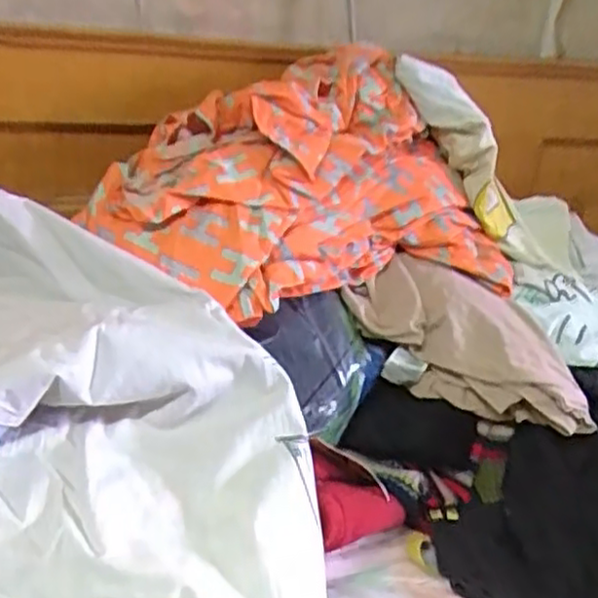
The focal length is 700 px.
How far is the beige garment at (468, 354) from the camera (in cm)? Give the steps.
Endpoints: (341, 290), (596, 426)
Actual size ≈ 29.1 cm
Apparent size = √((596 - 341)² + (426 - 290)²) = 289 px
Distance = focal length · actual size / apparent size = 700 · 29.1 / 289 = 70.5 cm
